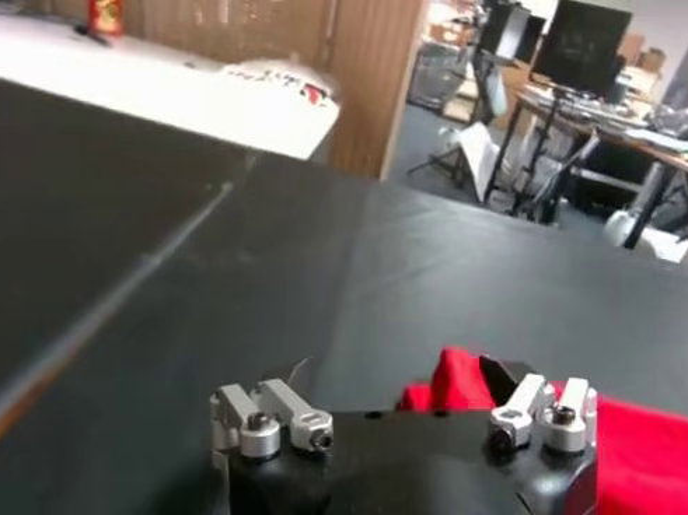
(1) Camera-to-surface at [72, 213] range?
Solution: 0.382 metres
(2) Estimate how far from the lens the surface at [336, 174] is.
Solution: 0.600 metres
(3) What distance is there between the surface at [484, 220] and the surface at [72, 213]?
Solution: 0.438 metres
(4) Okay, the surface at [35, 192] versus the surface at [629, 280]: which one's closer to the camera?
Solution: the surface at [35, 192]
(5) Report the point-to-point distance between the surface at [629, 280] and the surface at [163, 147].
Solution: 0.566 metres
